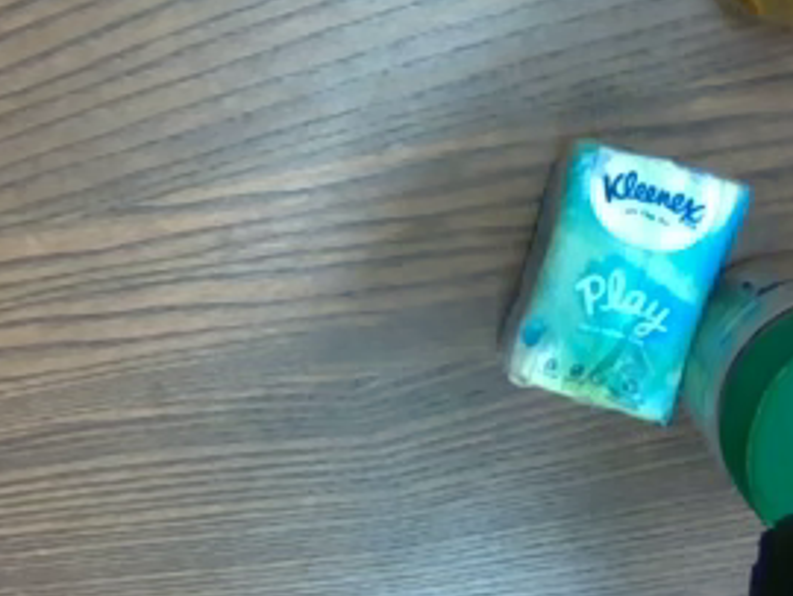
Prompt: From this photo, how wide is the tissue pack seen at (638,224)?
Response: Roughly 4.9 cm.

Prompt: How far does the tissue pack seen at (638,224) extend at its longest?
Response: Roughly 7.3 cm.

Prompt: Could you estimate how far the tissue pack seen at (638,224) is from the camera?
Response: Roughly 26.6 cm.

